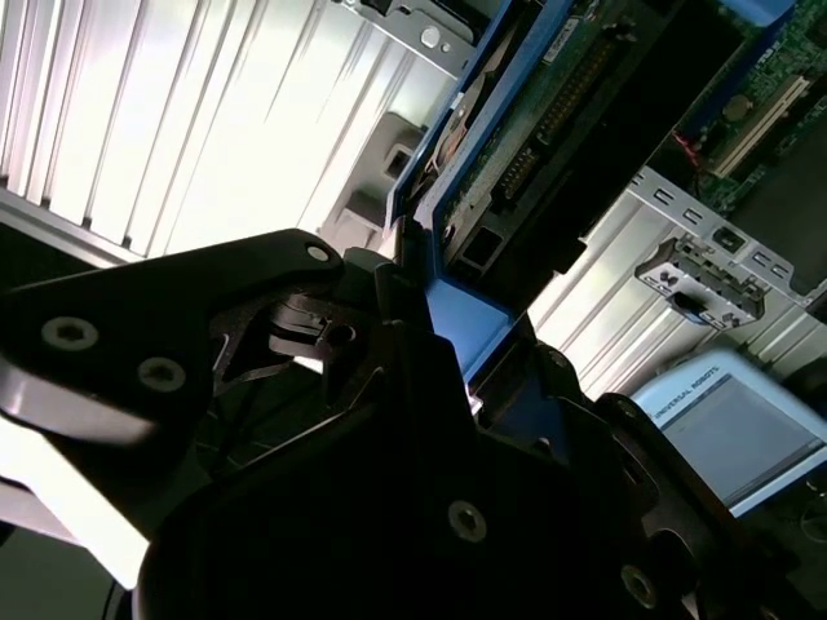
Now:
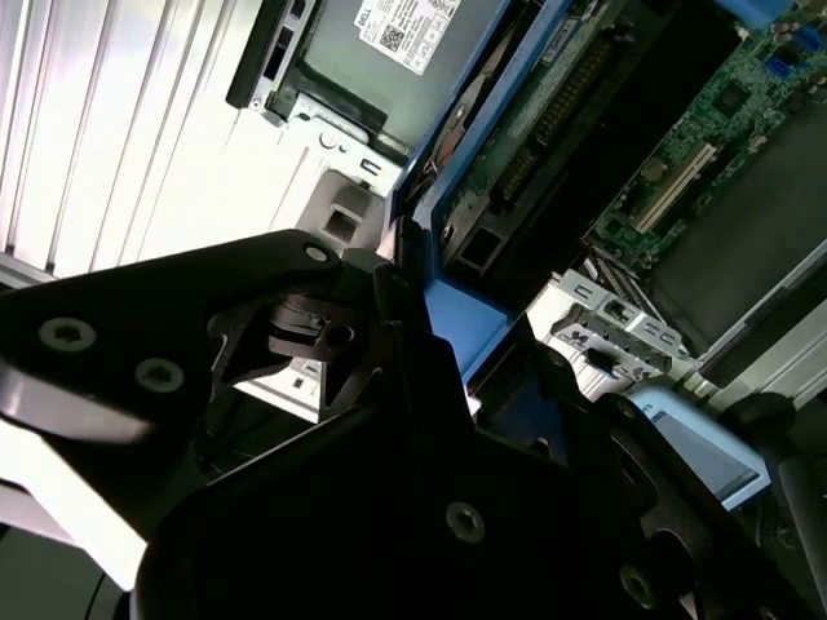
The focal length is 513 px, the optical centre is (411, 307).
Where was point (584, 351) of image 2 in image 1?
[670, 296]
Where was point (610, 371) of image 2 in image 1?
[697, 317]
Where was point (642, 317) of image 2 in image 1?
[754, 245]
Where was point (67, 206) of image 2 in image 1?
[108, 154]
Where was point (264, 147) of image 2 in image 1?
[320, 88]
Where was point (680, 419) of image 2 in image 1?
[746, 382]
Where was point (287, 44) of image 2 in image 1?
out of view
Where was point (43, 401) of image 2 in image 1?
on the gripper
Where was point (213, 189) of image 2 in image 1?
[264, 134]
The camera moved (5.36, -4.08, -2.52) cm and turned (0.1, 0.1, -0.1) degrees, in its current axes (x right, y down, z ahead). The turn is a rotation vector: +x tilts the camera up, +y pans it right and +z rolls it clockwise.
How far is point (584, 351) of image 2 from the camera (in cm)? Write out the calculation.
Same point in image 1: (670, 296)
Lens distortion: small
Corrected for the turn = (670, 296) rotated by (-0.1, -0.1, 0.1) degrees = (669, 297)
Disparity in x = 669 - 584 = 85 px
Pixels from centre = 669 - 411 = 258 px
Depth = (focal length · move right - pixels from centre · move ahead) / disparity = (513 · 5.36 - 258 · (-2.52)) / 85 = (2749.68 - (-650.16)) / 85 = 3399.84 / 85 = 40.0 cm
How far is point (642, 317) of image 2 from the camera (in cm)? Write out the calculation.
Same point in image 1: (754, 245)
Lens distortion: small
Corrected for the turn = (754, 245) rotated by (-0.1, -0.1, 0.1) degrees = (753, 247)
Disparity in x = 753 - 642 = 111 px
Pixels from centre = 753 - 411 = 342 px
Depth = (focal length · move right - pixels from centre · move ahead) / disparity = (513 · 5.36 - 342 · (-2.52)) / 111 = (2749.68 - (-861.84)) / 111 = 3611.52 / 111 = 32.5 cm
